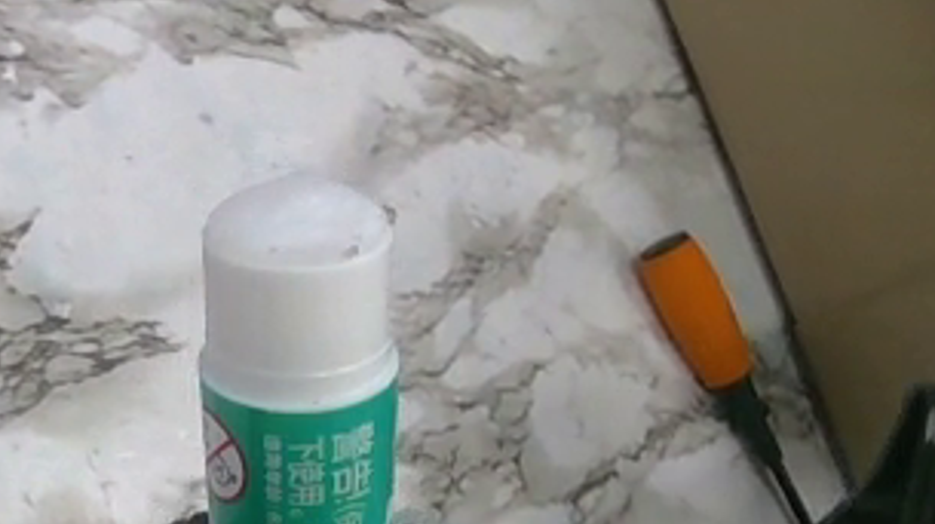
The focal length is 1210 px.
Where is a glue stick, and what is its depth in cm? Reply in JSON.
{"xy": [295, 366], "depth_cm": 10.8}
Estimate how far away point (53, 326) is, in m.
0.352
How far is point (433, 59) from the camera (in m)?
0.471
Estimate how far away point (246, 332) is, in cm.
10.8
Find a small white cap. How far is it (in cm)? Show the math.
Pixel: (295, 249)
Edge pixels: (297, 176), (297, 378)
Span in the image = 378 - 176 = 202 px
True span ~ 1.9 cm
Depth = focal length * true span / span in the image = 1210 * 1.9 / 202 = 11.4 cm
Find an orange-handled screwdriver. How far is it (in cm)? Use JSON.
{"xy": [685, 289], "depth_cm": 48.7}
